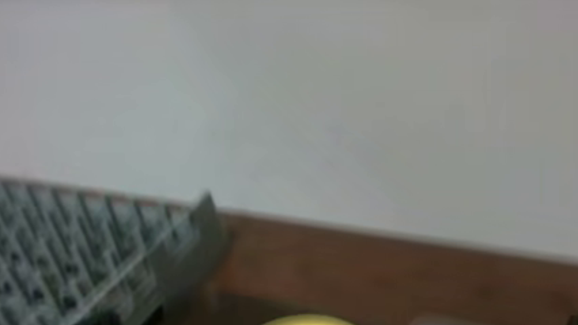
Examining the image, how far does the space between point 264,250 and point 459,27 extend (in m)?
0.401

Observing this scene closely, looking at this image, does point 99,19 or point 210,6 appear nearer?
point 210,6

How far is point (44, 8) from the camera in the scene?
28.49 inches

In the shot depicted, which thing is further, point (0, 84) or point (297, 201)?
point (0, 84)

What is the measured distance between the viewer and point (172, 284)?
57.2 cm

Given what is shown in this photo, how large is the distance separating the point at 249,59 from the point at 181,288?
12.64 inches

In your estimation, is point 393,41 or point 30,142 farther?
point 30,142

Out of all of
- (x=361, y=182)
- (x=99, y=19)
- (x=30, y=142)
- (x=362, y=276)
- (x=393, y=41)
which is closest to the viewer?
(x=393, y=41)

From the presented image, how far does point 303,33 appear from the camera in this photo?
573mm

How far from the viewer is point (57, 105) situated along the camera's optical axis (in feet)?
2.670

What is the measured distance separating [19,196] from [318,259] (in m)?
0.544

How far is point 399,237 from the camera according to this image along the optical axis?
64.8cm

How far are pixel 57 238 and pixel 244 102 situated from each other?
13.78 inches

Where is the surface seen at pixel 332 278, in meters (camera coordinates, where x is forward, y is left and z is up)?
(0.587, -0.060, -0.157)

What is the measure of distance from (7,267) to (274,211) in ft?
1.268

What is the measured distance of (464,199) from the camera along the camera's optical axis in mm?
587

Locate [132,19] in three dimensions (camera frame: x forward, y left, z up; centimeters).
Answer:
(66.9, 22.0, 20.3)

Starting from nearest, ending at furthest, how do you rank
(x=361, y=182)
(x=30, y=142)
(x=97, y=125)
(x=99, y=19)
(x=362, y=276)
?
(x=362, y=276)
(x=361, y=182)
(x=99, y=19)
(x=97, y=125)
(x=30, y=142)

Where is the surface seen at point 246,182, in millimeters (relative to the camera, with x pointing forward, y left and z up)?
(729, 66, -34)

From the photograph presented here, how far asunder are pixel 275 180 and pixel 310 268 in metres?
0.160

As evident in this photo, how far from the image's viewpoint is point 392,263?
59.7cm

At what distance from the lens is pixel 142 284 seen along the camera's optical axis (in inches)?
20.61

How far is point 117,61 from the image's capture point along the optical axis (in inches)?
28.21
